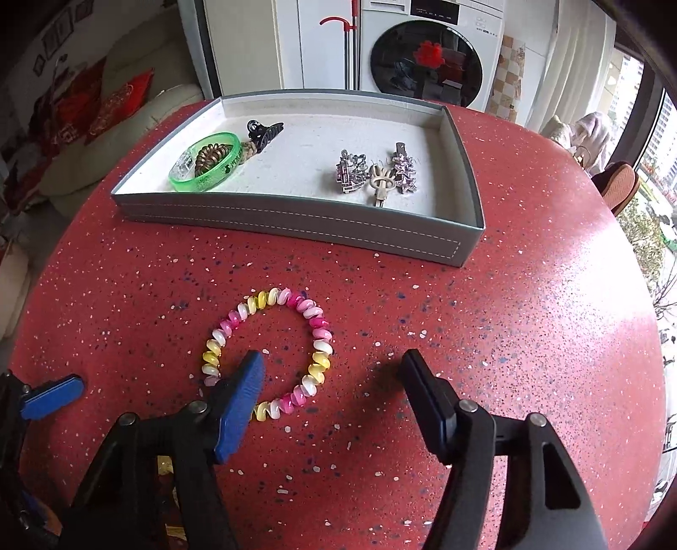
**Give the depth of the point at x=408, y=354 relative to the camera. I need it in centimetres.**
I'd say 10.6 centimetres.

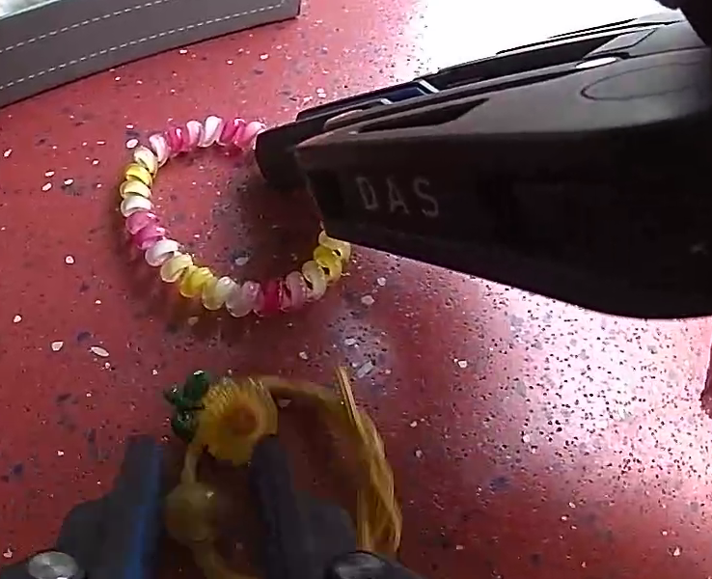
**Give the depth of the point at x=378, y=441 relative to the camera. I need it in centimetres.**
I'd say 13.3 centimetres.

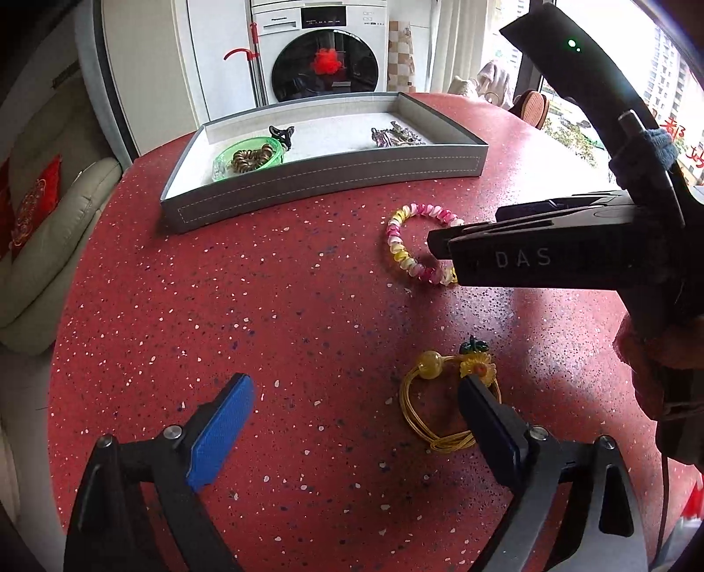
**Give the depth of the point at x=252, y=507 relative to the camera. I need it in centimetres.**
I'd say 8.9 centimetres.

